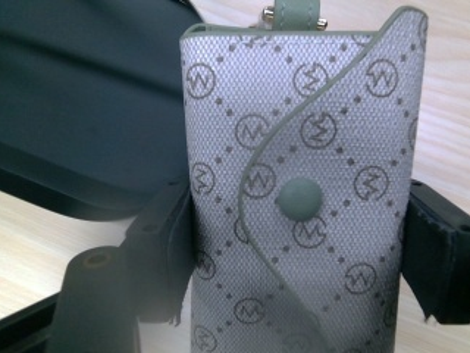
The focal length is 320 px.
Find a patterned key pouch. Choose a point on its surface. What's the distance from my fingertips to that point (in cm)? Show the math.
Where the fingertips would meet: pixel (287, 194), depth ≈ 11.2 cm
Patterned key pouch: pixel (303, 96), depth ≈ 7.2 cm
Forward = object depth − fingertip depth = 7.2 − 11.2 = -4.0 cm
Right of the fingertips ≈ 0.0 cm
Down from the fingertips ≈ -2.5 cm
Distance = √(forward² + right² + down²) = √((-4.0)² + 0.0² + (-2.5)²) = 4.7 cm
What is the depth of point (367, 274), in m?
0.080
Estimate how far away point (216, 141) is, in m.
0.075
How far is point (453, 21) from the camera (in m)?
0.188
